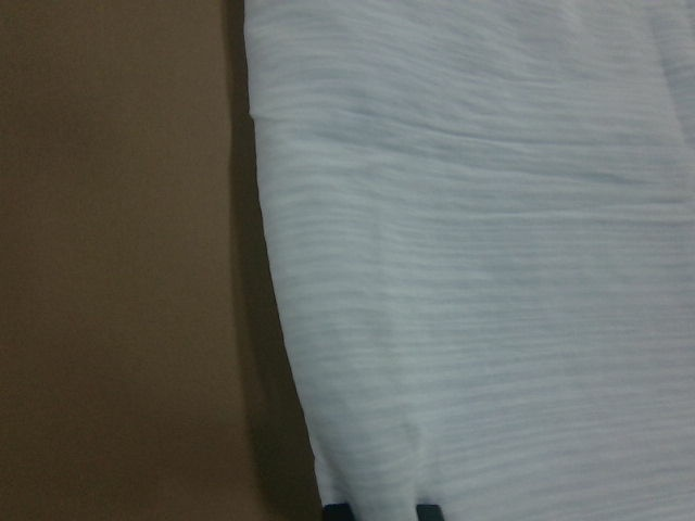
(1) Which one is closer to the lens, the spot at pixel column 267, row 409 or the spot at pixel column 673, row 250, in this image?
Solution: It looks like the spot at pixel column 267, row 409 is nearer.
